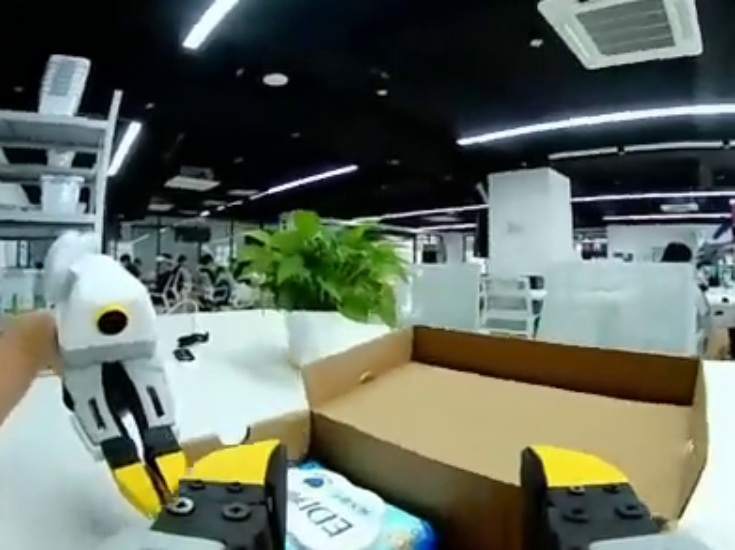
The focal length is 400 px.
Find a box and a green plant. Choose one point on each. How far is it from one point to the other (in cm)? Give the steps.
Box: pixel (427, 413), depth ≈ 30.5 cm
Green plant: pixel (314, 265), depth ≈ 77.2 cm
Difference in the image plane ≈ 21.8 cm
Depth difference = 77.2 - 30.5 = 46.7 cm
Straight-line distance = sqrt(difference in the image plane^2 + depth difference^2) = sqrt(21.8^2 + 46.7^2) = 51.5 cm
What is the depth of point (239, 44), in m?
2.62
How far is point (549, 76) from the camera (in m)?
2.90
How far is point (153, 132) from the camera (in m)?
3.92
